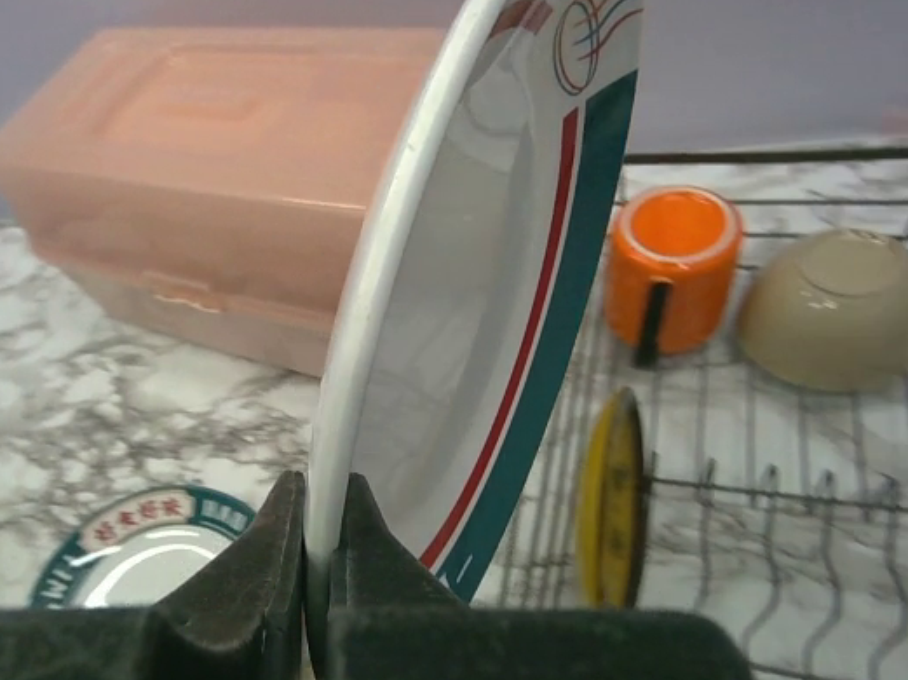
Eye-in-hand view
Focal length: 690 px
(1) If arms enter from the left and right edges of the photo and the nearer arm always does the grasp, should the left arm take the yellow plate at (614,478)? Return JSON.
Solution: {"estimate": "no"}
(2) With the camera turning leftward, would whatever is at the centre of the current view leave the shot later or earlier than the orange mug? Return JSON.
Solution: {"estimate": "later"}
(3) If the orange mug were shoved to the left across the picture, would it head toward the middle or the edge? Return JSON.
Solution: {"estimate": "the middle"}
